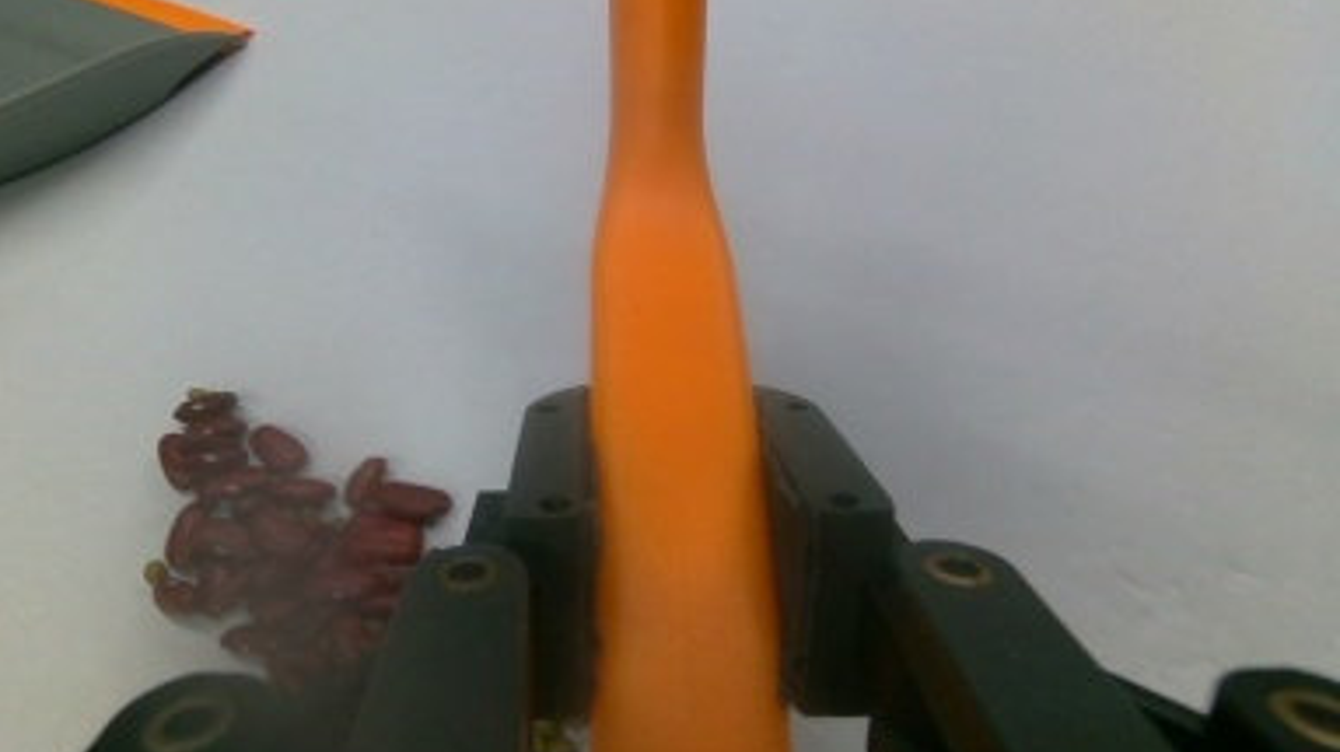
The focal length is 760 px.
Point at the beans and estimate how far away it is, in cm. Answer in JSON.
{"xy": [278, 526], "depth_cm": 17.0}
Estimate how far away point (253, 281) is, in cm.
21.0
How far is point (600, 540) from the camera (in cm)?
8.5
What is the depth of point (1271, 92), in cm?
21.2
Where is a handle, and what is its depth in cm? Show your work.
Location: (663, 250)
Edges: (589, 406), (753, 405)
Span in pixels = √((753 - 589)² + (406 - 405)²) = 164 px
Physical span ≈ 2.0 cm
Depth = focal length × physical span / span in pixels = 760 × 2.0 / 164 = 9.3 cm
